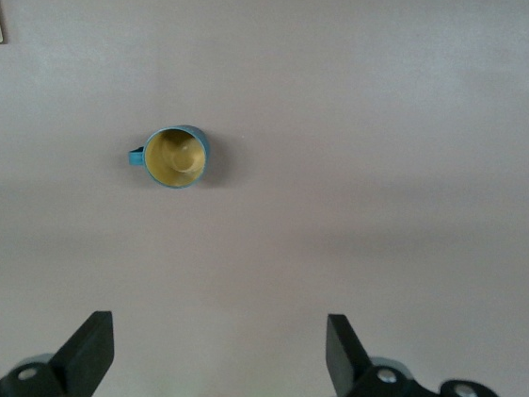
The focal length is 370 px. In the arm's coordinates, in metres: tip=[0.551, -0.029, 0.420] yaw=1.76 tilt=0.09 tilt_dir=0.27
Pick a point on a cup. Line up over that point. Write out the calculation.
Cup: at (174, 155)
Going straight down, the gripper lands at: (235, 173)
Gap right in the picture ≈ -0.094 m
Gap up in the picture ≈ 0.030 m
Picture right, in the arm's axes = (cos(yaw), sin(yaw)) = (cos(1.76), sin(1.76)) = (-0.188, 0.982)
Picture up, in the arm's axes = (-sin(yaw), cos(yaw)) = (-0.982, -0.188)
Move = gap right * picture right + gap up * picture up = -0.094 * (-0.188, 0.982) + 0.030 * (-0.982, -0.188) = (-0.012, -0.098) m
New position = tip + move = (0.551, -0.029) + (-0.012, -0.098) = (0.539, -0.127) m
Length of the move = sqrt((-0.012)^2 + (-0.098)^2) = 0.099 m
Lined up already (within 0.02 m)? 0.099 >= 0.02, so no
